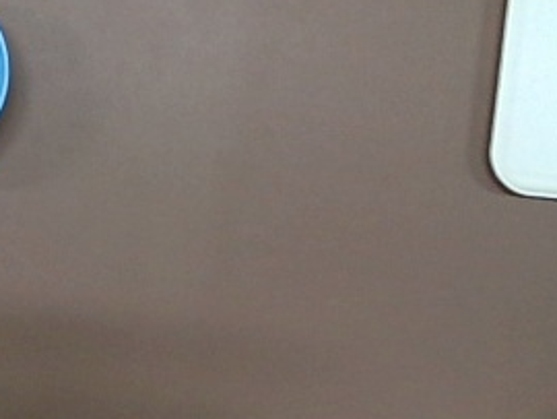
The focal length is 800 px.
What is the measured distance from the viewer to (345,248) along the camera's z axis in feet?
2.078

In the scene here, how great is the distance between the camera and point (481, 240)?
2.156ft

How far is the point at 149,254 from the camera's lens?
0.600 metres

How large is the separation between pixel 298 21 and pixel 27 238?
26.1 cm

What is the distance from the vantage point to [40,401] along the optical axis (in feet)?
1.941

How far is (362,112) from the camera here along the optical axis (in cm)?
62.7

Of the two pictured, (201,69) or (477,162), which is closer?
(201,69)

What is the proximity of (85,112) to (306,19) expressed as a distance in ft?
0.593

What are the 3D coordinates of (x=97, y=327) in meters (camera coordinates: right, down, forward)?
(-0.137, 0.089, 0.596)

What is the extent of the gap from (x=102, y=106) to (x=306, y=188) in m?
0.167

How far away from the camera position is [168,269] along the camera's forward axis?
60.4 cm

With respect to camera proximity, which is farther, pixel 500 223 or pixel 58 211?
pixel 500 223

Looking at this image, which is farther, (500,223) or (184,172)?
(500,223)

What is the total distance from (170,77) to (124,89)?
0.035 meters

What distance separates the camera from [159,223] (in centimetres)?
60.0

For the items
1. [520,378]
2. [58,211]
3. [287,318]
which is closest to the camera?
[58,211]

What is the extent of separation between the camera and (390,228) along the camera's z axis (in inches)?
25.20

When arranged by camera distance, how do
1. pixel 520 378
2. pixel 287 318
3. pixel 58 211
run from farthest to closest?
pixel 520 378, pixel 287 318, pixel 58 211

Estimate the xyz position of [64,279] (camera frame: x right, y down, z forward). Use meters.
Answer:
(-0.161, 0.053, 0.588)

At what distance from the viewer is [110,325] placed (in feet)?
1.963

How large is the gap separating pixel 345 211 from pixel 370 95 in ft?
0.296

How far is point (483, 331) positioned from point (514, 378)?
0.154 ft

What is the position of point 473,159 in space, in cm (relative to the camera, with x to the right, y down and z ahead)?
(14.8, -3.9, 65.0)
